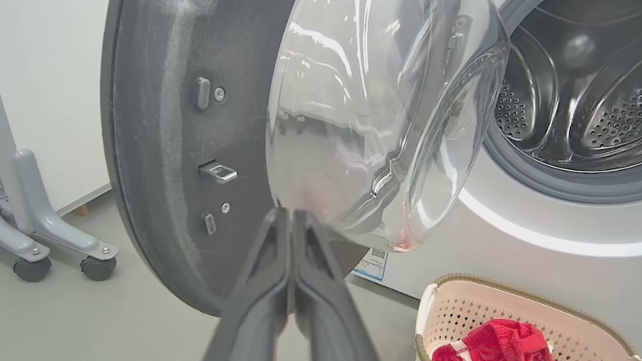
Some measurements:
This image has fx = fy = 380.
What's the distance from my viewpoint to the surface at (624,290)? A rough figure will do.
Roughly 56 cm.

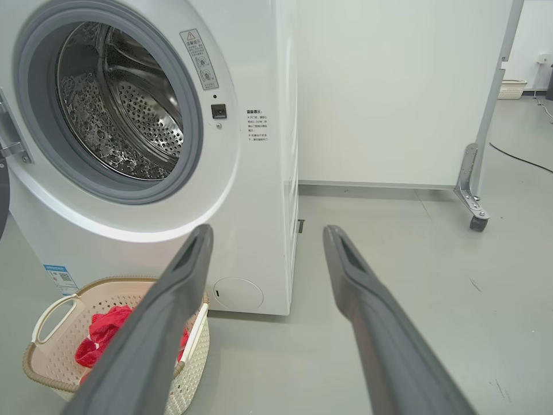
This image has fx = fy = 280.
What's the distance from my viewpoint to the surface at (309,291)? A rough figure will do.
Roughly 71 cm.

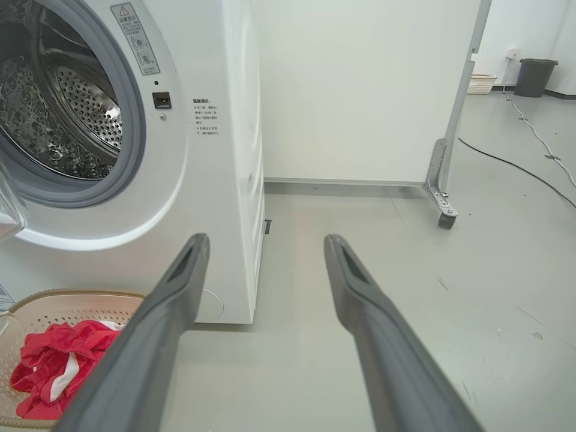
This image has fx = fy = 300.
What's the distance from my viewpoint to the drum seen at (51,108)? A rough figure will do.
Roughly 69 cm.

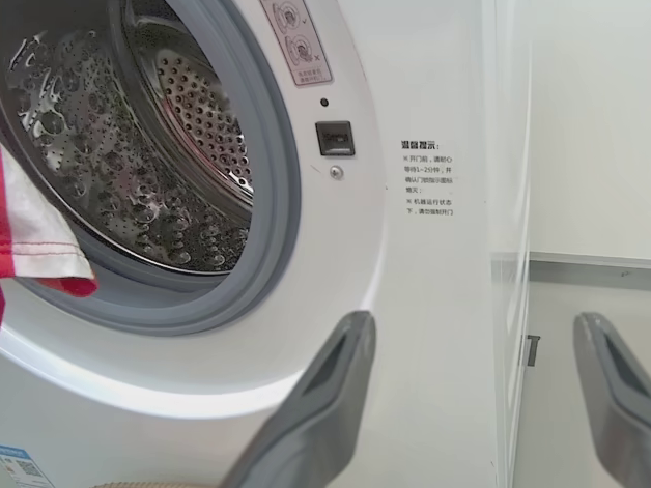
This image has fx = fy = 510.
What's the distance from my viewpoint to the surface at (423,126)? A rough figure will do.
Roughly 28 cm.

